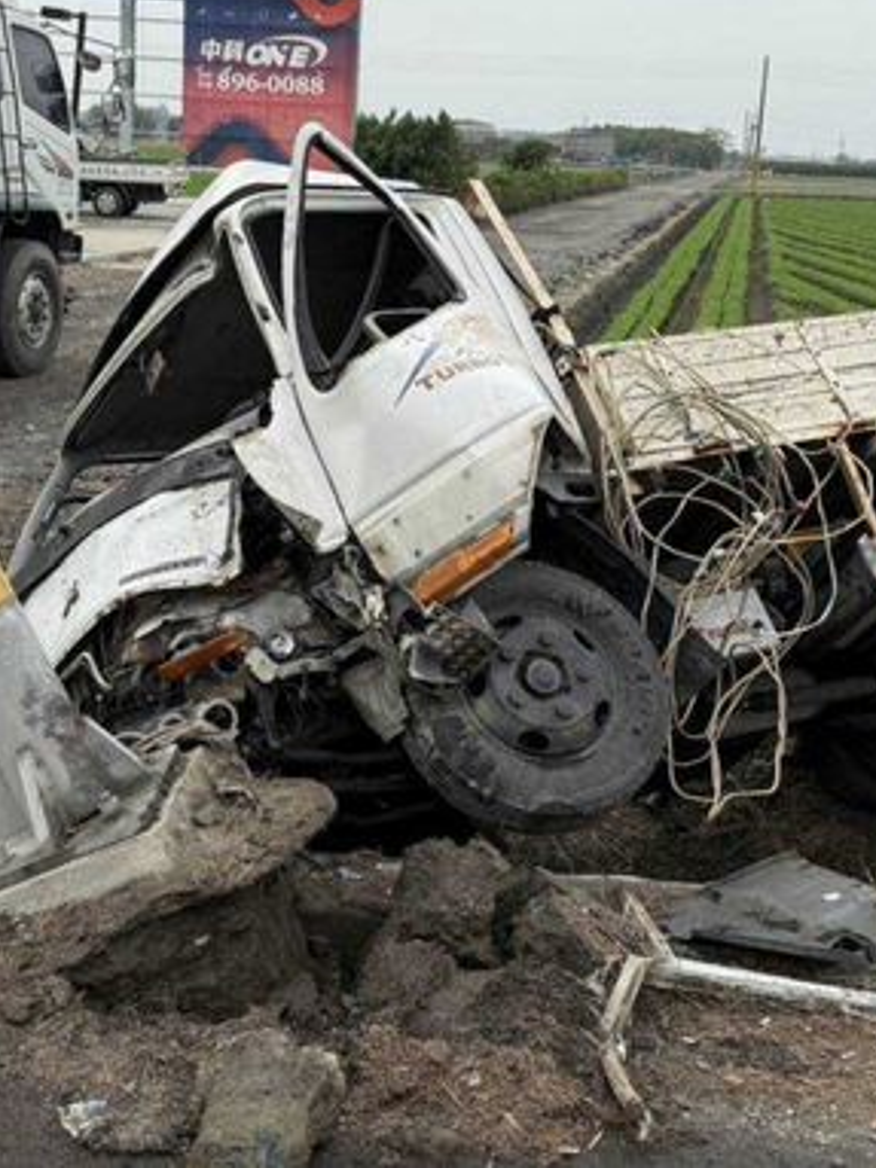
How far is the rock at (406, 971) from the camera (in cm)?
387.5
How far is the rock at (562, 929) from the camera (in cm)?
400.2
